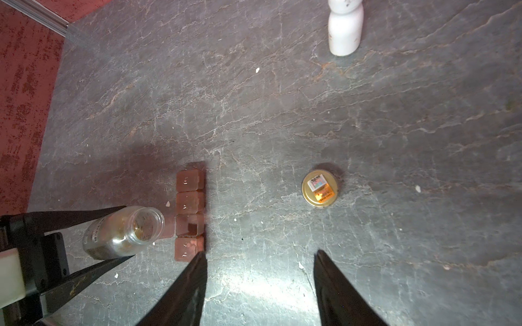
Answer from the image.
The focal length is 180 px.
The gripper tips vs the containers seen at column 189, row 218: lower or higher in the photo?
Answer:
lower
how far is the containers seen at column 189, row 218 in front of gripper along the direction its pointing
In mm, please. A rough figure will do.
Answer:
approximately 128 millimetres
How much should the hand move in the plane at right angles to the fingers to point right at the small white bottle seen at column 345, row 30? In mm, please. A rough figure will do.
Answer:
92 millimetres right, 112 millimetres up
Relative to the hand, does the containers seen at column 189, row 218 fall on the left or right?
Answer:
left
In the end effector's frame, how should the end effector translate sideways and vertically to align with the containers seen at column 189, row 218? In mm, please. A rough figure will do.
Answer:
90 millimetres left, 93 millimetres down
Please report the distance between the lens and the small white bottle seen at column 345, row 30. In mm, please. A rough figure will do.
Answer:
approximately 188 millimetres
